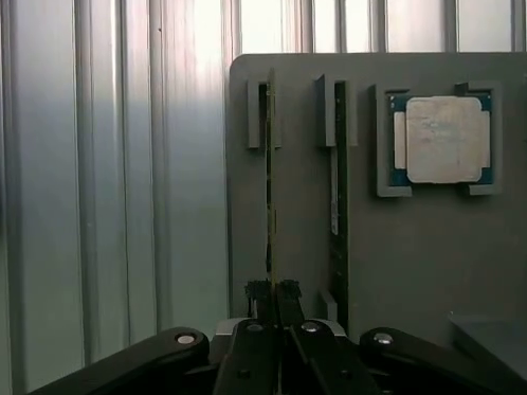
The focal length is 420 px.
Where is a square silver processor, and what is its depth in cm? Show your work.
Location: (446, 126)
Endpoints: (447, 96), (447, 183)
Span in the image = 183 − 96 = 87 px
Actual span ≈ 4.3 cm
Distance from the camera = focal length × actual span ÷ span in the image = 420 × 4.3 ÷ 87 = 20.8 cm
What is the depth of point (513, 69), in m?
0.222
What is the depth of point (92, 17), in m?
0.224
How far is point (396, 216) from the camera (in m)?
0.218
